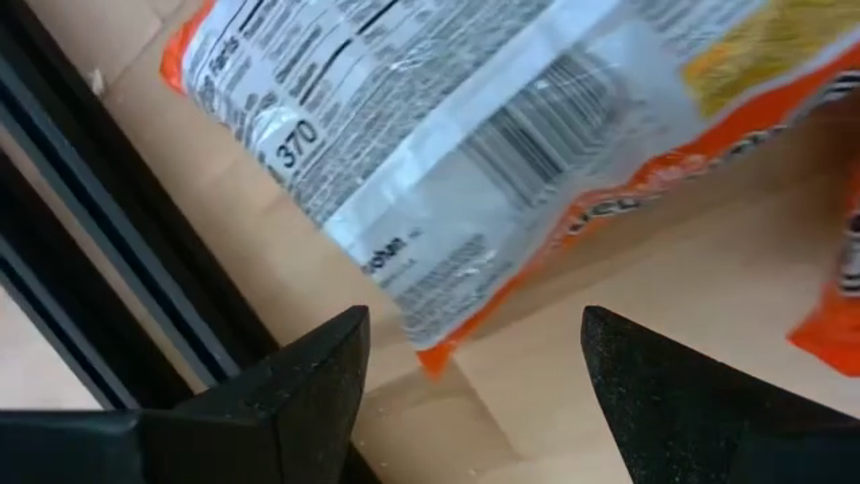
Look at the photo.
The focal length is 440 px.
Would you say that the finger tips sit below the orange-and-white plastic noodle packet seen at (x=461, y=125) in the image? Yes.
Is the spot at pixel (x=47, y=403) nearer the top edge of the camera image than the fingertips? No.
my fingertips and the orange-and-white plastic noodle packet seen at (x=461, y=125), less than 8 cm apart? Yes.
